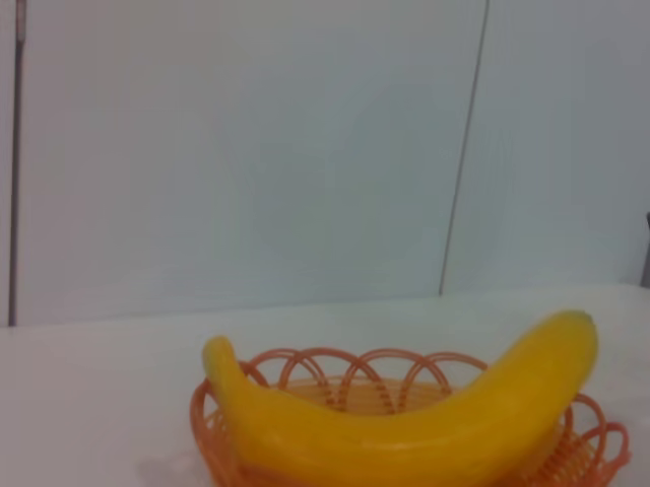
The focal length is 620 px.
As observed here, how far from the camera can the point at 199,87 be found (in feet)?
1.511

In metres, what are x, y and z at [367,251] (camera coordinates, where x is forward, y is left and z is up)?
(0.592, -0.047, -0.004)

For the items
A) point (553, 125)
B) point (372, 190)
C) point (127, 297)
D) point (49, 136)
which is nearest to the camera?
point (49, 136)

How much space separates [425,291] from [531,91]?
0.240 m

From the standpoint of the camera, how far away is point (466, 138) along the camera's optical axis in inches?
24.61

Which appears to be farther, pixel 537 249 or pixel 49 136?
pixel 537 249

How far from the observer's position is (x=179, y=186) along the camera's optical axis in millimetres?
472

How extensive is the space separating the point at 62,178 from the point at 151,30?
119 millimetres

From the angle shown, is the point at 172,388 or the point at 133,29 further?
the point at 133,29

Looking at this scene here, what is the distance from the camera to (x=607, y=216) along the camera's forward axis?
2.623 feet

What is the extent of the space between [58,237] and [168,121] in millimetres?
113

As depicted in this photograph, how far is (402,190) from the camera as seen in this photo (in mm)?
596

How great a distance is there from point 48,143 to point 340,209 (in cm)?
25.1

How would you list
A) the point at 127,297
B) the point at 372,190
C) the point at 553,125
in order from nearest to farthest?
1. the point at 127,297
2. the point at 372,190
3. the point at 553,125

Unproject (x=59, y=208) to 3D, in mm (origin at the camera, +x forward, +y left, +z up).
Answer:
(429, 178, 26)

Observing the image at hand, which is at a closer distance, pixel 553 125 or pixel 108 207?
pixel 108 207

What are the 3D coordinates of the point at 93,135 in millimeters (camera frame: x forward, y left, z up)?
(429, 154, 77)

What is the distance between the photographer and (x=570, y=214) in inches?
29.67

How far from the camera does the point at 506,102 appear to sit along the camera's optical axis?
25.29 inches

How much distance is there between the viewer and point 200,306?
0.506 m

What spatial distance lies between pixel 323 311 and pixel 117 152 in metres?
0.215

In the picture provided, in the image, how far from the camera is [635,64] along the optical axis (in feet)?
2.449

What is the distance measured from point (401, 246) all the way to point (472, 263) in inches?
4.31
